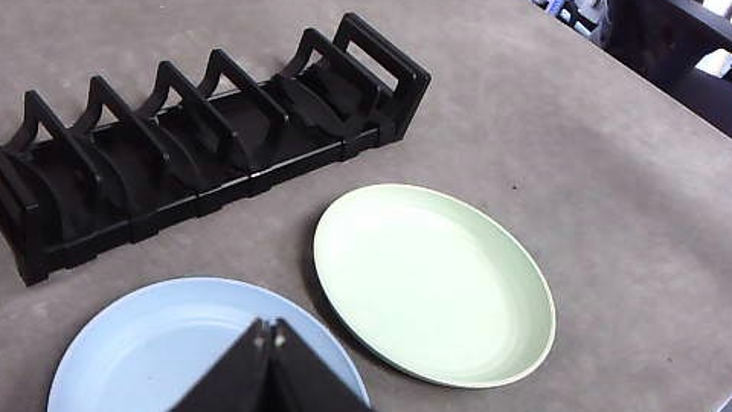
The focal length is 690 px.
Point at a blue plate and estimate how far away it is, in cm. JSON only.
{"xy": [141, 354], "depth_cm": 46.3}
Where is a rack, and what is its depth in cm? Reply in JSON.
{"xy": [72, 194], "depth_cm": 51.5}
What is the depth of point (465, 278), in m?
0.585
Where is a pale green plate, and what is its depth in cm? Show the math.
Pixel: (426, 276)
Opposite edges: (330, 208), (538, 364)
Apparent size = √((538 - 330)² + (364 - 208)²) = 260 px
Real size ≈ 20.0 cm
Distance from the camera = focal length · real size / apparent size = 690 · 20.0 / 260 = 53.1 cm
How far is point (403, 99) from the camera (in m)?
0.667
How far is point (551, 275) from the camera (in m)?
0.614
